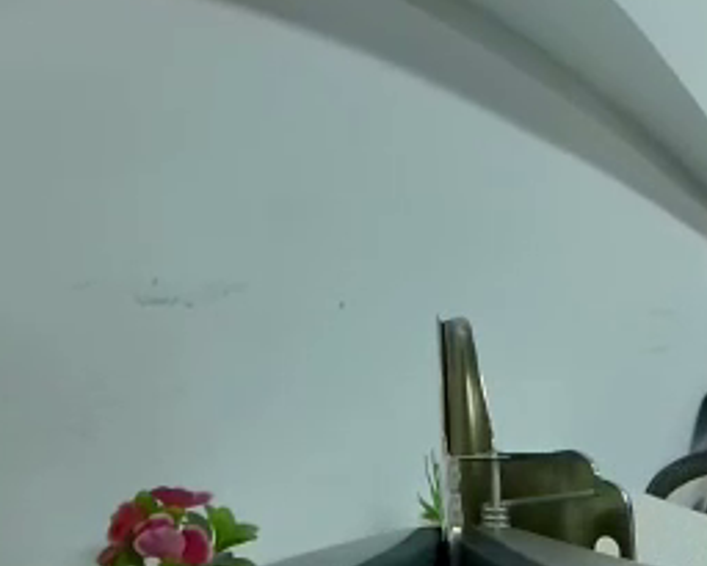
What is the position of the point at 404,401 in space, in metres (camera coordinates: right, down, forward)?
(0.061, 0.147, 0.498)

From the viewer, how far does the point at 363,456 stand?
46.9 cm

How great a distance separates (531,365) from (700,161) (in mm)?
852

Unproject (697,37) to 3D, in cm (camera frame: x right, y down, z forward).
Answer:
(70.3, -56.4, 65.2)

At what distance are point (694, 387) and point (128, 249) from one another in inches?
63.31

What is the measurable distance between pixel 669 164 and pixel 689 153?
0.060 m

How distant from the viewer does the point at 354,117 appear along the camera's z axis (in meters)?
0.456

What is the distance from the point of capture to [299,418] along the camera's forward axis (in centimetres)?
43.1

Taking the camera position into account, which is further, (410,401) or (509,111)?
(509,111)

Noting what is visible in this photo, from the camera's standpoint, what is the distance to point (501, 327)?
58.2 cm

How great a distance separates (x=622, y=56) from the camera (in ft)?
1.872

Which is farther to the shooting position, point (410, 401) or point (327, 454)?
point (410, 401)

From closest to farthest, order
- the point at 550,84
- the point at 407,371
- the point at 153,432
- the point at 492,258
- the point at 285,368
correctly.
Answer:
the point at 153,432 < the point at 285,368 < the point at 407,371 < the point at 492,258 < the point at 550,84

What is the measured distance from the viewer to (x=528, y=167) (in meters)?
0.605

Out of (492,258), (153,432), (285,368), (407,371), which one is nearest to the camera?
(153,432)

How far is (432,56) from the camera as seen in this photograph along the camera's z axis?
505 mm

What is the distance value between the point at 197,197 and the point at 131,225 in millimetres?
63

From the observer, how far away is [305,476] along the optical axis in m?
0.434

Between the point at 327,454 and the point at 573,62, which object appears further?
the point at 573,62

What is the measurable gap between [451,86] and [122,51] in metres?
0.381

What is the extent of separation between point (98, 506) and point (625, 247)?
97.6 centimetres

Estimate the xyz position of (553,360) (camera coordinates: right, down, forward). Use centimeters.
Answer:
(34.4, 13.2, 65.5)

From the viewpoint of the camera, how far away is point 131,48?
345mm
